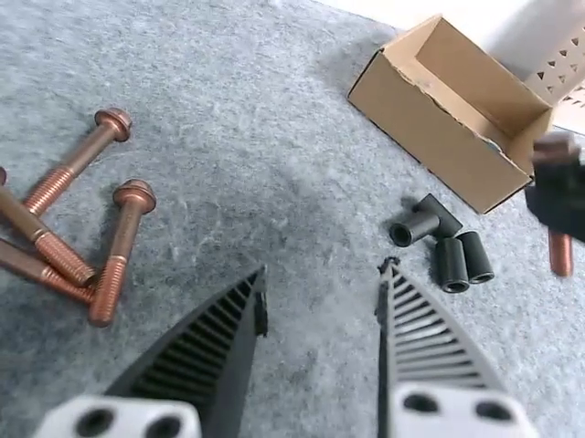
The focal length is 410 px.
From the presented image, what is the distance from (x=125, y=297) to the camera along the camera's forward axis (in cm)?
18.8

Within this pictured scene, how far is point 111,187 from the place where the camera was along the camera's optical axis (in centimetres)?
21.5

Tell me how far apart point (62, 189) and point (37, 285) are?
0.160 ft

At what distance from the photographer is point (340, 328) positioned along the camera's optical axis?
8.86 inches

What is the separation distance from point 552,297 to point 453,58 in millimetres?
252

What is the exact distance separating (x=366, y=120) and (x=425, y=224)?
0.11 meters

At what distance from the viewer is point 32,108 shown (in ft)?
0.73

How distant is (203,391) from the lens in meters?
0.08

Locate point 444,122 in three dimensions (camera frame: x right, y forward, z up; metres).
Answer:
(0.113, 0.309, 0.071)

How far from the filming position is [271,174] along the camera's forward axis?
26.7 cm

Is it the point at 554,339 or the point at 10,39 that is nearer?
the point at 10,39

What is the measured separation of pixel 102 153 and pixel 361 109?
209mm

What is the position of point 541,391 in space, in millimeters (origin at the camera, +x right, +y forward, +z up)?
(158, 262, -110)

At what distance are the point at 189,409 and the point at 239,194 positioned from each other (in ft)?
0.59

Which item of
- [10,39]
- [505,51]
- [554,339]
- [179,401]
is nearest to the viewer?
[179,401]

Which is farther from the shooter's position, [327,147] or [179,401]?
[327,147]

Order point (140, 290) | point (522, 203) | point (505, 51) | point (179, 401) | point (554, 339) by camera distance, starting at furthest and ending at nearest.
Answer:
point (505, 51) > point (522, 203) > point (554, 339) > point (140, 290) > point (179, 401)

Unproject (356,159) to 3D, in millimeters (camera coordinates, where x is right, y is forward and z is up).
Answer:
(48, 312, 45)

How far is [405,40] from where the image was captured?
0.35 metres

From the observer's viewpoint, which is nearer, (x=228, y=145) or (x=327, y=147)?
(x=228, y=145)

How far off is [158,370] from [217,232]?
14.1cm

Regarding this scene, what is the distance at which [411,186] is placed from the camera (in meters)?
0.32

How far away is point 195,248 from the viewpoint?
215 mm
